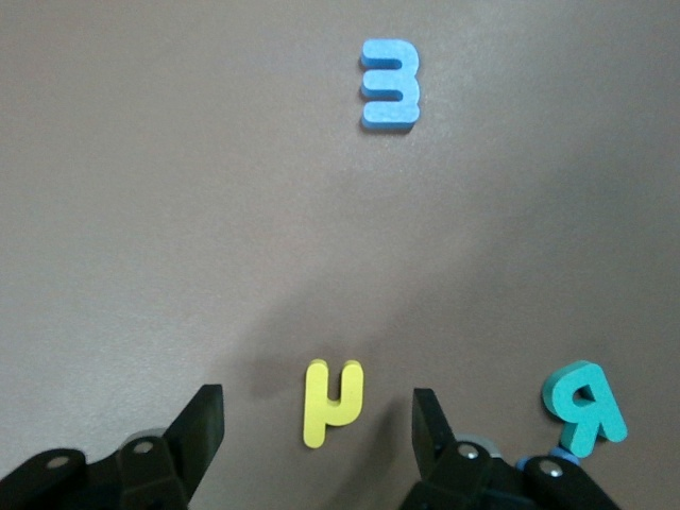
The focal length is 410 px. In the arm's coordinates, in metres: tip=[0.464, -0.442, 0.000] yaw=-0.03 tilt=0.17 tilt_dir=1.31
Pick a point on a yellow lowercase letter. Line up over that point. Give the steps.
Yellow lowercase letter: at (330, 402)
Spot straight below the gripper: (317, 414)
Error right in the picture ~ 0.006 m
Error up in the picture ~ 0.004 m
Picture right, in the arm's axes = (cos(yaw), sin(yaw)) = (cos(-0.03), sin(-0.03)) = (1.000, -0.030)
Picture up, in the arm's axes = (-sin(yaw), cos(yaw)) = (0.030, 1.000)
Move = error right * picture right + error up * picture up = 0.006 * (1.000, -0.030) + 0.004 * (0.030, 1.000) = (0.006, 0.004) m
Goal = tip + move = (0.464, -0.442) + (0.006, 0.004) = (0.470, -0.438) m
Length of the move = sqrt(0.006**2 + 0.004**2) = 0.007 m
Lined up to begin with (within 0.02 m)? 0.007 < 0.02, so yes
